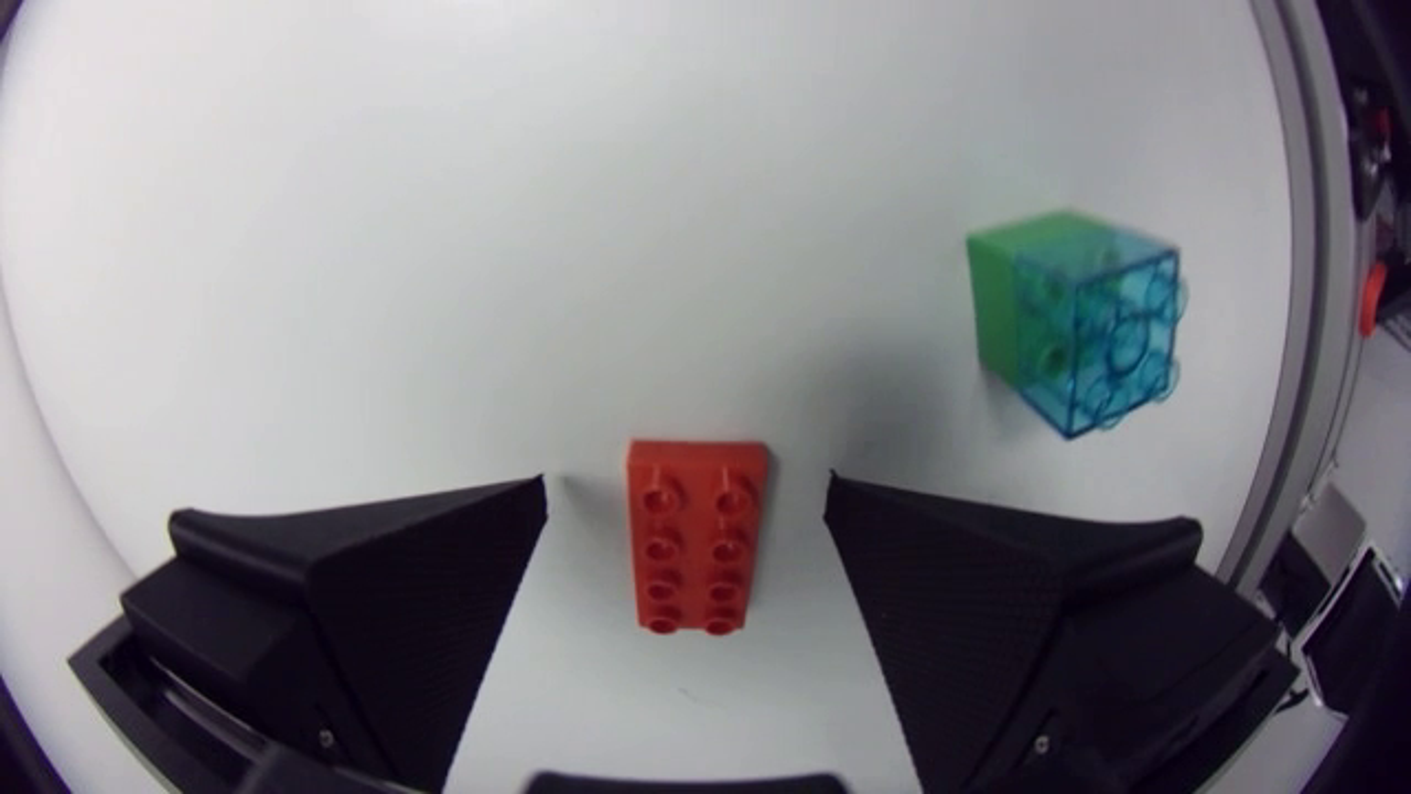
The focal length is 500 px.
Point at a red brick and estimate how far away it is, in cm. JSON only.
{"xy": [699, 532], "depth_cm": 11.3}
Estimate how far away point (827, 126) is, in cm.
8.5
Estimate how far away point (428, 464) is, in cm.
12.1
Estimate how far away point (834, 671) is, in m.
0.158
